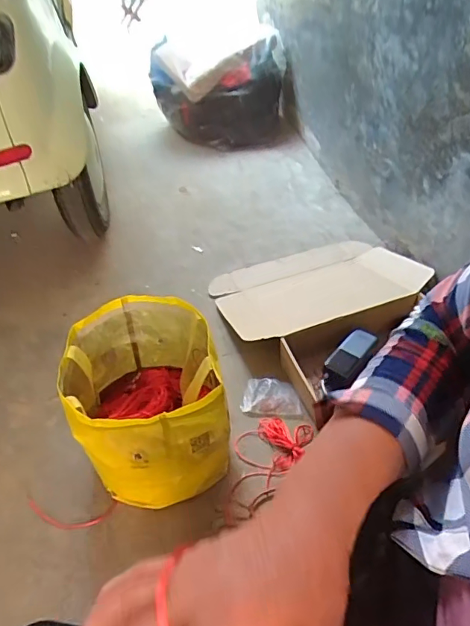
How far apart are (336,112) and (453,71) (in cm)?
47.4

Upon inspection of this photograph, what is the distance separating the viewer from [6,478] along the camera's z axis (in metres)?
0.806

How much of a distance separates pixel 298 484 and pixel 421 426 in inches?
4.10

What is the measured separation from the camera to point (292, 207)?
4.357 ft

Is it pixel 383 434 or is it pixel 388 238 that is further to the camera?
pixel 388 238

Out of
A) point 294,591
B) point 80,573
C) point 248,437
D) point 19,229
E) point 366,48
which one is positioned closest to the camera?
point 294,591

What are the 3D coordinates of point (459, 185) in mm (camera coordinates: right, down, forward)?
(416, -236, 877)

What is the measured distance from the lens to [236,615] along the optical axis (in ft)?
0.721

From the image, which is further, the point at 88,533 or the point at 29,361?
the point at 29,361

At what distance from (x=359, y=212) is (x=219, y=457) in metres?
0.850

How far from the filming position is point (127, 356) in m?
0.829

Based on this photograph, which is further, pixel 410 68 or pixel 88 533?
pixel 410 68

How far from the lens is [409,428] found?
32.4 cm

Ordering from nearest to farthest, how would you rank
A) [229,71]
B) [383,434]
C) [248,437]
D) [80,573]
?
[383,434] < [80,573] < [248,437] < [229,71]

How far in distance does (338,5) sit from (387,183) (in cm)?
51.7

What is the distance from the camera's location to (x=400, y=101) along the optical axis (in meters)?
1.004

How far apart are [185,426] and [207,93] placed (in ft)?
4.283

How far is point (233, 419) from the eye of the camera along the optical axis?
91.7 cm

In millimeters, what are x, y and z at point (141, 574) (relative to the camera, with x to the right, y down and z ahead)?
(-53, 149, 268)

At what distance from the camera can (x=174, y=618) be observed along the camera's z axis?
0.763ft

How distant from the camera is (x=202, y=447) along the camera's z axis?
0.703 meters

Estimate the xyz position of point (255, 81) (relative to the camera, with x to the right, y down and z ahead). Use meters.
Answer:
(0.066, -0.741, 1.511)

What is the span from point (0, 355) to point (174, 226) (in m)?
0.587
